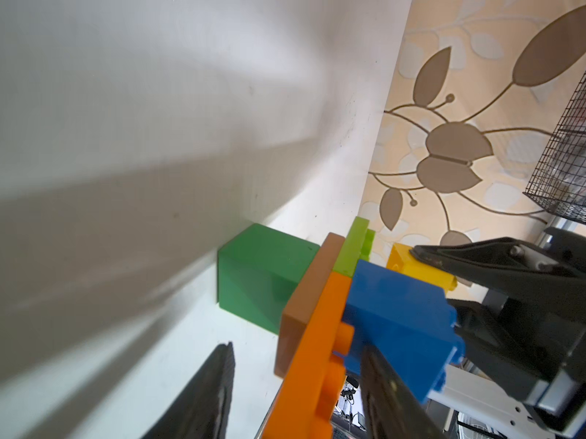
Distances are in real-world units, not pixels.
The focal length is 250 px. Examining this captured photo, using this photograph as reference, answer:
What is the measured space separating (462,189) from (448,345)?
607 mm

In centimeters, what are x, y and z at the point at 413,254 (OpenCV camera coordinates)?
(7.9, 2.1, 16.0)

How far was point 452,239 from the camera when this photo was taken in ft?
2.010

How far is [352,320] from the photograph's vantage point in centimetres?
9.0

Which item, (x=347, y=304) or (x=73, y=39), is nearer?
(x=73, y=39)

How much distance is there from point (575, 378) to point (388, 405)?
0.543ft

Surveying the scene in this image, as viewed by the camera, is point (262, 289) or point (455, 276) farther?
point (455, 276)

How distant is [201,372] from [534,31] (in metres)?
0.704

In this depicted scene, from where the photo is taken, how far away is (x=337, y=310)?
85mm

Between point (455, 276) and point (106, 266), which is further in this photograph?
point (455, 276)

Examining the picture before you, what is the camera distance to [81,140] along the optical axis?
52 mm

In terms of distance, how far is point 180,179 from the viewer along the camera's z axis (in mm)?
79

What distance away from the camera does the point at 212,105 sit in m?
0.080

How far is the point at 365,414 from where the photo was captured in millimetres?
88

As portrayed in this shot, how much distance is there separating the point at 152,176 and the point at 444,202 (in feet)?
2.191

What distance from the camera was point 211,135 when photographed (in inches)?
3.31

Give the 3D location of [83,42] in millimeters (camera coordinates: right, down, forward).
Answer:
(-40, -32, 48)
